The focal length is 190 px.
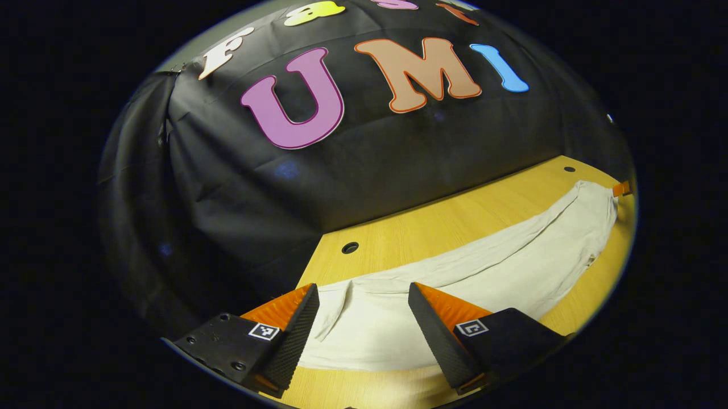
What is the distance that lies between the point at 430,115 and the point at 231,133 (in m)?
0.582

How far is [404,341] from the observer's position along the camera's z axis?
185 mm

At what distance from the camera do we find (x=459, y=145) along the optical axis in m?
0.447

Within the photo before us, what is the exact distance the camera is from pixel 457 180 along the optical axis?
0.505 metres

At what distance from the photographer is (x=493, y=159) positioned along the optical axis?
456 millimetres

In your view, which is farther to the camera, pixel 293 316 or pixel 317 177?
pixel 317 177

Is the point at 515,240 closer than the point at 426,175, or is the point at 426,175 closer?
the point at 515,240

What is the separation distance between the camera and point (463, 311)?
8.5 centimetres

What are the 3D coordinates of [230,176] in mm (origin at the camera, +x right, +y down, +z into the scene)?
(-421, -114, 456)

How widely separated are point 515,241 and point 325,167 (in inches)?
19.79

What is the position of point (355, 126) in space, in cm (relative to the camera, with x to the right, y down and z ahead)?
(-2.1, -24.2, 43.0)

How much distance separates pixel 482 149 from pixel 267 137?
2.096 feet

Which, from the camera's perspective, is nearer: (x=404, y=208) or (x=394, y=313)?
(x=394, y=313)

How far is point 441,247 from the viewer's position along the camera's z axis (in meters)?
0.358

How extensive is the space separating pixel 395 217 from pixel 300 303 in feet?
1.557

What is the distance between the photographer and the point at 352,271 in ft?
1.295

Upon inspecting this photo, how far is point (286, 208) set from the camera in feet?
1.779
